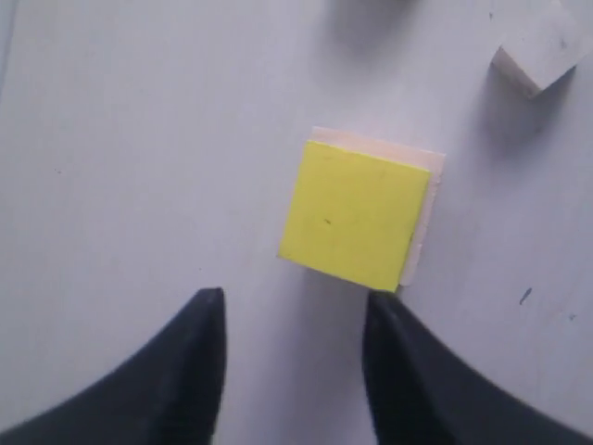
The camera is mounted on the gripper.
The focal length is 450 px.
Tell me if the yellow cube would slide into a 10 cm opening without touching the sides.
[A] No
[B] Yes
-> B
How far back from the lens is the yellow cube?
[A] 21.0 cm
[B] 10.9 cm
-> A
